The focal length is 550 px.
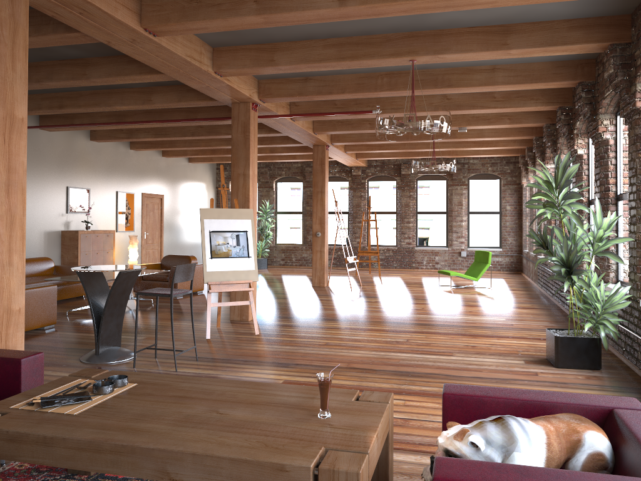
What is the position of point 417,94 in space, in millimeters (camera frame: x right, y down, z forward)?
(1301, -1622, 7462)

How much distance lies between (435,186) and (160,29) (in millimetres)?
12428

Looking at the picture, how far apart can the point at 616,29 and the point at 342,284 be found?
8284mm

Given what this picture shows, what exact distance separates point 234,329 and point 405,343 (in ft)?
7.40

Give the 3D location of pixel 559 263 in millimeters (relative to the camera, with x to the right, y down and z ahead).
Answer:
(2275, 468, 5282)

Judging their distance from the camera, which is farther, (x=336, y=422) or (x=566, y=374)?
(x=566, y=374)

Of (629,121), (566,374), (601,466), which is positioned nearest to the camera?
(601,466)

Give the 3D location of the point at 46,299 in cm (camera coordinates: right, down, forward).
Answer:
(-349, 108, 708)

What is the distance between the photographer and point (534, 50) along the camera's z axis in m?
5.56

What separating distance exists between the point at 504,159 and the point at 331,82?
9644 millimetres

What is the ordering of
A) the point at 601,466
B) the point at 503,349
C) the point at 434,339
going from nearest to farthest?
1. the point at 601,466
2. the point at 503,349
3. the point at 434,339

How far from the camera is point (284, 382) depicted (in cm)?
481

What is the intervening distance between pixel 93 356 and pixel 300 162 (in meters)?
12.2

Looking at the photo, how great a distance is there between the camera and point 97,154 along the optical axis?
12126 millimetres

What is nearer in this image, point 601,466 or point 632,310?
point 601,466

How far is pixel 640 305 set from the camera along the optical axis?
514cm

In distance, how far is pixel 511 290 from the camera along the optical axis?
11.5 meters

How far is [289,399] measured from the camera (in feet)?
8.57

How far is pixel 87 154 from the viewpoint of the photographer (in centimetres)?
1178

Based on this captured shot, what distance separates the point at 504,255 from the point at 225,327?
10.6 meters

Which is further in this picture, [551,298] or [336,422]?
[551,298]

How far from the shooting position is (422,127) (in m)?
5.53

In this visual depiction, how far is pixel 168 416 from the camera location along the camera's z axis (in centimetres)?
237
